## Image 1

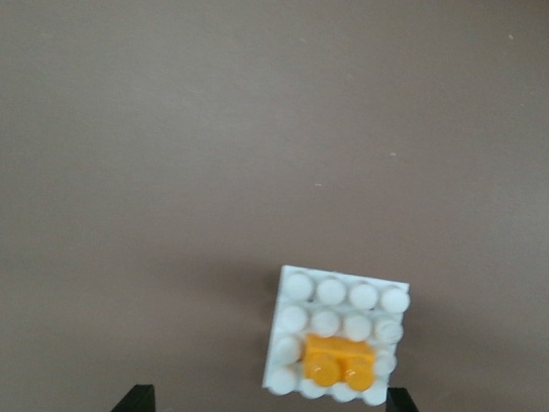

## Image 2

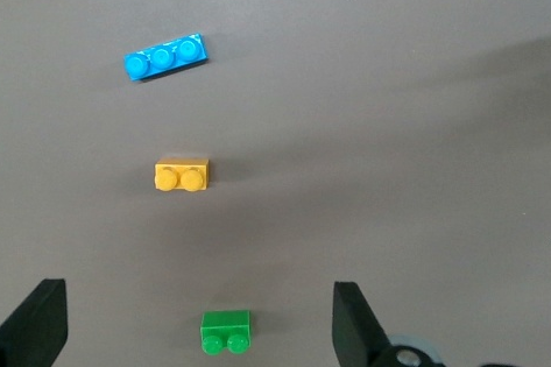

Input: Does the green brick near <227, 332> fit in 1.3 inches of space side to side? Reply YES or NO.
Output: NO.
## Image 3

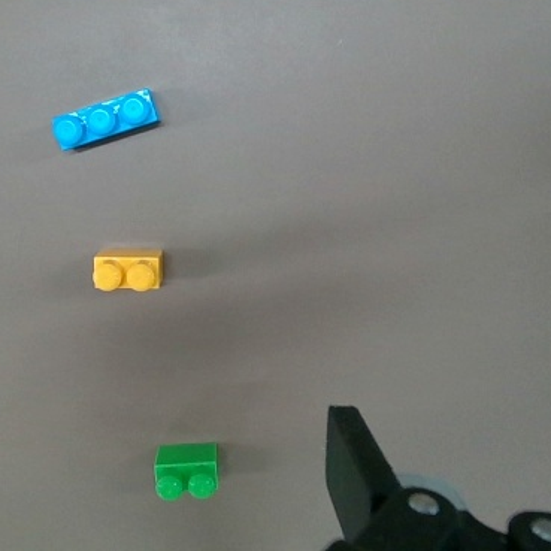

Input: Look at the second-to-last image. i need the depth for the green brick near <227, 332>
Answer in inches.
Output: The green brick near <227, 332> sits about 23 inches away.
